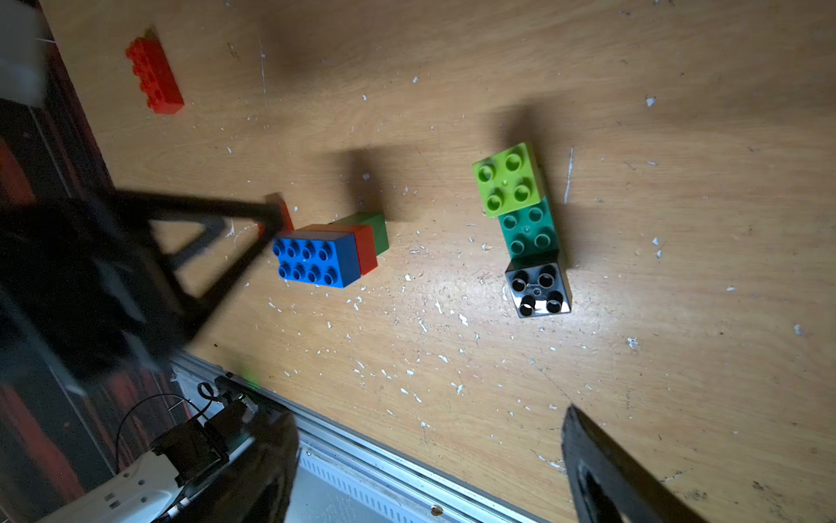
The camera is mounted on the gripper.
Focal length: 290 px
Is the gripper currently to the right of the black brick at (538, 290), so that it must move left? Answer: Nope.
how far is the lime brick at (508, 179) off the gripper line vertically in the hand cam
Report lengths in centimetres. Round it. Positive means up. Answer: 5
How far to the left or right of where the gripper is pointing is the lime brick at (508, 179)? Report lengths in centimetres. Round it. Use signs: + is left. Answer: -5
